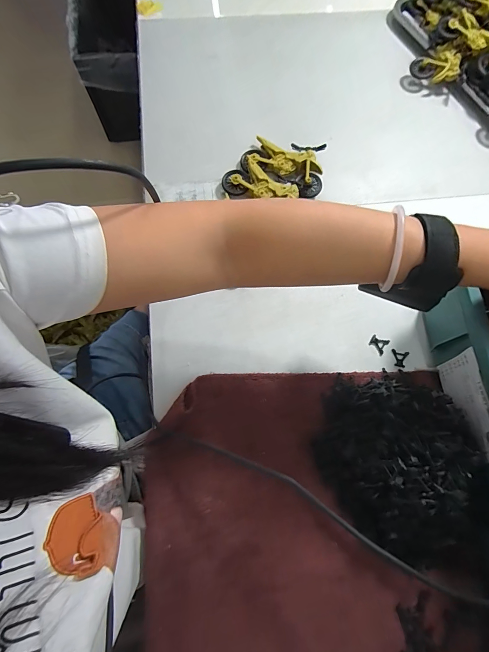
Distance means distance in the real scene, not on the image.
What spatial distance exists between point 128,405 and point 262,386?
0.805ft

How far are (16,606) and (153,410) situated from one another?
0.20 meters

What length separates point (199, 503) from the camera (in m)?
0.33

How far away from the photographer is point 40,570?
7.34 inches

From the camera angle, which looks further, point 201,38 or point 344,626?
point 201,38

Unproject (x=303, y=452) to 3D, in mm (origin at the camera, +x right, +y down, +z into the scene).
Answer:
(62, 134, 339)

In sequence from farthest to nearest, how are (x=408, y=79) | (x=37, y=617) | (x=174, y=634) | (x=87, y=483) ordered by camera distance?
(x=408, y=79)
(x=174, y=634)
(x=87, y=483)
(x=37, y=617)

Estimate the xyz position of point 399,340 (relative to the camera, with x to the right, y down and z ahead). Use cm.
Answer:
(19.1, 1.8, 39.1)

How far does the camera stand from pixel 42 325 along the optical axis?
0.680 ft

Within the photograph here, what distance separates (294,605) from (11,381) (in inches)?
12.68

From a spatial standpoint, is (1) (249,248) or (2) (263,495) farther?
(2) (263,495)

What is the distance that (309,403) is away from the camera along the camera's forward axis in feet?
1.17

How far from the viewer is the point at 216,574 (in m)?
0.31

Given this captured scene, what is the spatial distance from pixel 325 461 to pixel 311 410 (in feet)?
0.17

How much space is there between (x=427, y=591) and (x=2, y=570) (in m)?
0.36

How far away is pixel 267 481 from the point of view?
336mm

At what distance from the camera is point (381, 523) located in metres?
0.30

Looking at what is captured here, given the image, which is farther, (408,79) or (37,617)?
(408,79)

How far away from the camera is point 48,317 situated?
198 millimetres

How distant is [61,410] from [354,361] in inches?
11.99

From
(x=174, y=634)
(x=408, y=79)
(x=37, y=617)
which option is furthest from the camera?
(x=408, y=79)

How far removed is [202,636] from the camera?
298mm

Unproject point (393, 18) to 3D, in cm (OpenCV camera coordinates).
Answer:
(25.9, -53.4, 55.3)
